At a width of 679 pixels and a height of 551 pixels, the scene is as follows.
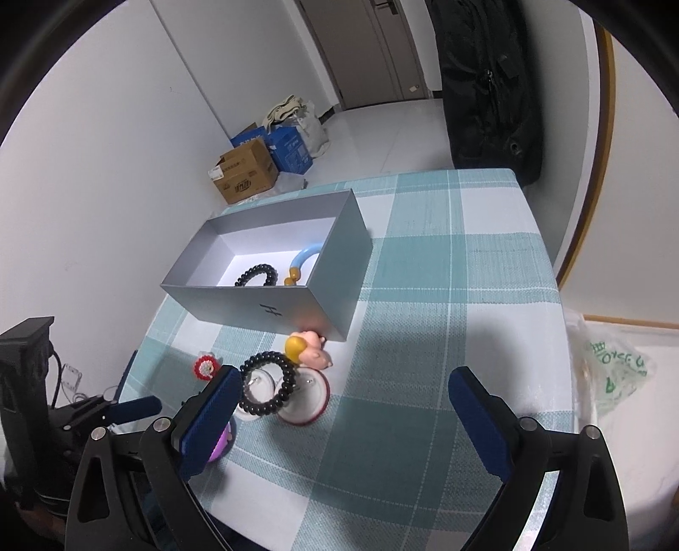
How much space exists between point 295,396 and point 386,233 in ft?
0.53

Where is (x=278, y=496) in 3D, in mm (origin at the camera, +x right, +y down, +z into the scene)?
(-44, 129, 126)

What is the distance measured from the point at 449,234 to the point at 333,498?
0.22 metres

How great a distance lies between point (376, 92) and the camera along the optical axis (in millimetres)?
1859

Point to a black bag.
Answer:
[487, 85]

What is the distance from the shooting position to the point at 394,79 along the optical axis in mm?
1699

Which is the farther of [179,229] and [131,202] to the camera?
[179,229]

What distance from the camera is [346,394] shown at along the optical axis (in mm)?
159

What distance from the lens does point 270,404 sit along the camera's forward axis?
0.16 meters

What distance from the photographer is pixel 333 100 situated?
200.7 centimetres

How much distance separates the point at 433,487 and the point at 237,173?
1247 millimetres

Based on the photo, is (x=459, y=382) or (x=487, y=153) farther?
(x=487, y=153)

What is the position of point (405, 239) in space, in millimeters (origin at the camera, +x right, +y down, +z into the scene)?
(52, -48, 227)

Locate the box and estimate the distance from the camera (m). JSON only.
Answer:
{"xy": [271, 313], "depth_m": 0.177}

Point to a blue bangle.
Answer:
[304,263]

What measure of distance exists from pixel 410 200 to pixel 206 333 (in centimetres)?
25.4

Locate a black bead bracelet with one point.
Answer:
[256, 276]

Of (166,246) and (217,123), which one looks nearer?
(166,246)

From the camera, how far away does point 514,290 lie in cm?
16.0

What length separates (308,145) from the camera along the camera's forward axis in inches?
54.07

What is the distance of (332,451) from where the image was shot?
0.453 feet
